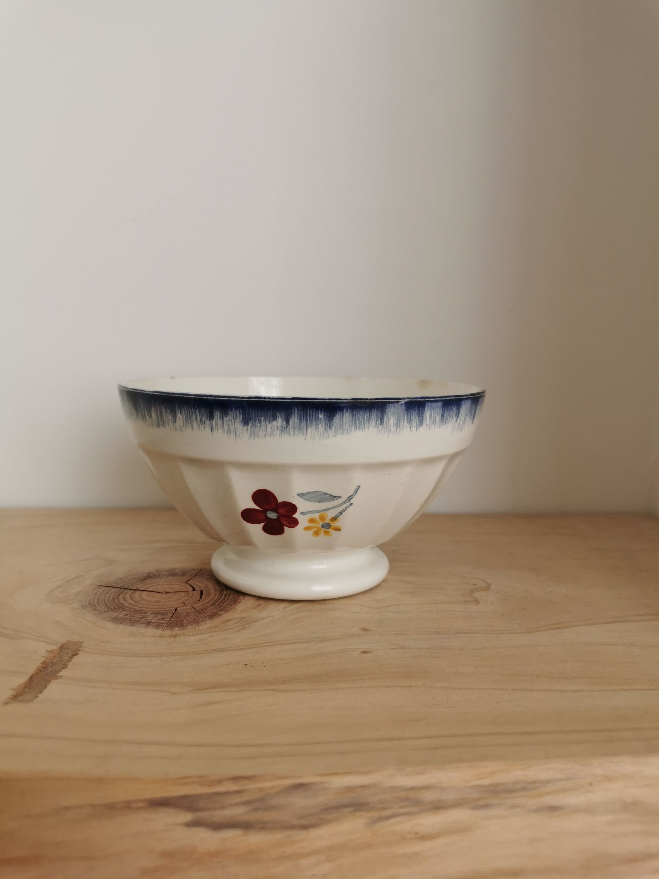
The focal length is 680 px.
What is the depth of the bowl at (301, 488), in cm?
29.9
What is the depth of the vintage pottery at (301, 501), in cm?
29.9
